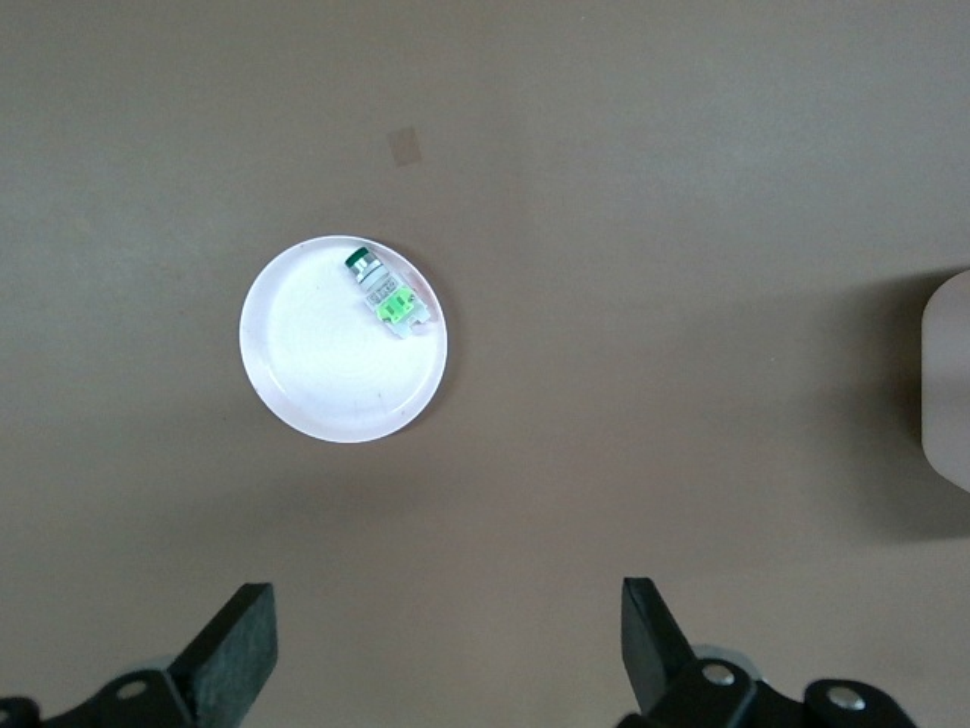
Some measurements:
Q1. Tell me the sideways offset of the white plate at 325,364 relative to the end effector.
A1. 14.2 cm left.

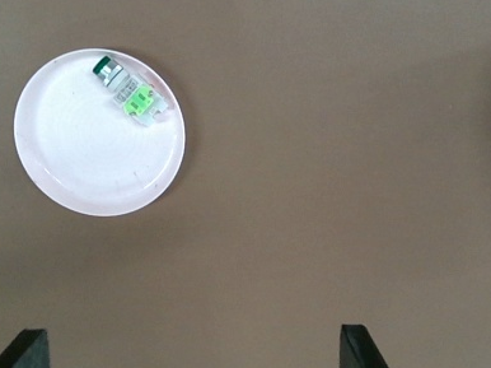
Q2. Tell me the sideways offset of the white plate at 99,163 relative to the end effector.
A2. 13.7 cm left.

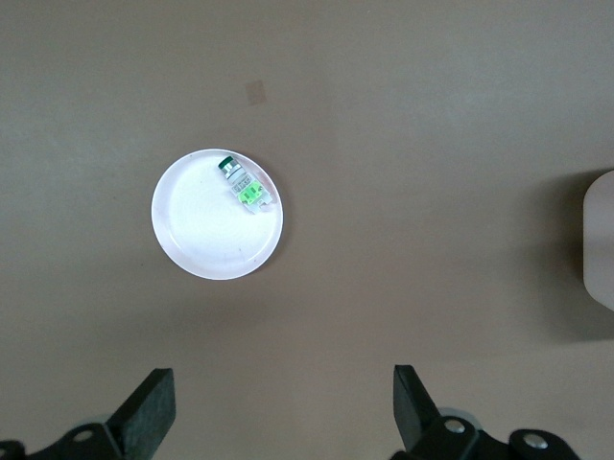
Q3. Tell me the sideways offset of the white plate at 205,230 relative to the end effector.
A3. 14.2 cm left.

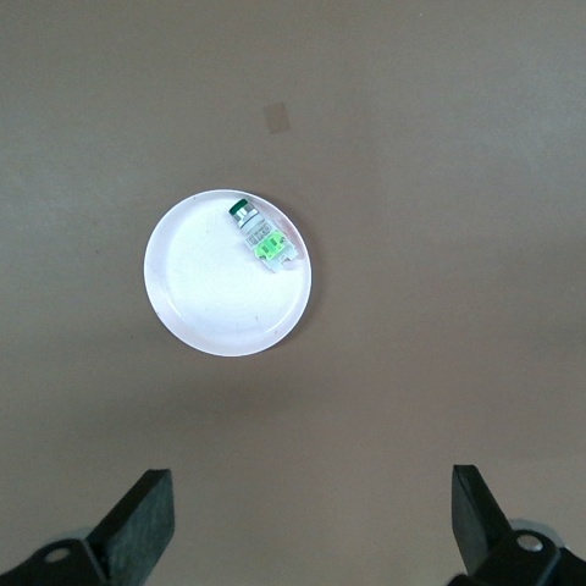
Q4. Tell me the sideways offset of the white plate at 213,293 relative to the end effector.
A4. 14.2 cm left.

